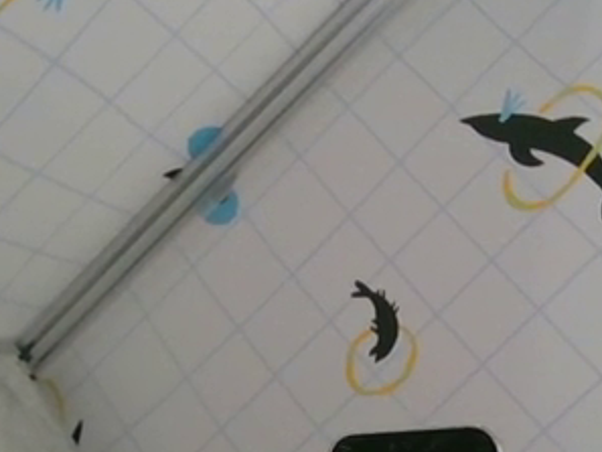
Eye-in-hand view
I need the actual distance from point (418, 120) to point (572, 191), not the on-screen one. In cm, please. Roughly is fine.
18 cm.
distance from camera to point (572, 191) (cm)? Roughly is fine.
76 cm.
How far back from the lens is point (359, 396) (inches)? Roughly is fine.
31 in.
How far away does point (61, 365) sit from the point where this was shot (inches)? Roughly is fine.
37 in.
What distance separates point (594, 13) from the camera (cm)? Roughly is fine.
80 cm.
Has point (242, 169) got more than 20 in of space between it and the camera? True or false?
True.
